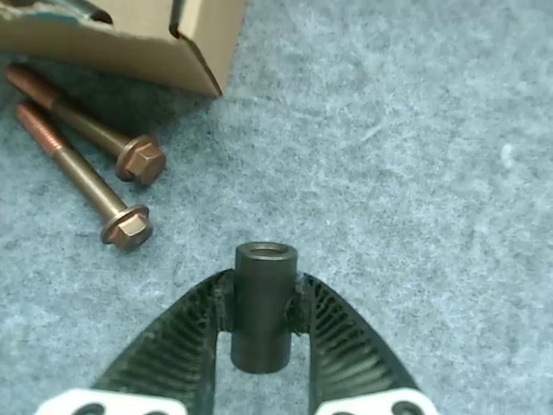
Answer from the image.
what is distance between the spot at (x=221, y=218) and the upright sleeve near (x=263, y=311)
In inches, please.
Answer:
Just about 2.3 in.
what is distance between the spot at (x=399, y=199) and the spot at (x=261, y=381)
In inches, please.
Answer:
Just about 3.6 in.
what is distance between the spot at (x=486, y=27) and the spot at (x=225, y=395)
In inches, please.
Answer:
Just about 7.1 in.
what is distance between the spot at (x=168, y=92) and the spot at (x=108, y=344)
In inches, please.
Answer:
Just about 4.1 in.
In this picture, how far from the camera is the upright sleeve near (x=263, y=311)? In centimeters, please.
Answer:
It's roughly 11.0 cm from the lens.
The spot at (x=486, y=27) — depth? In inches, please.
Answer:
I'd say 6.2 in.
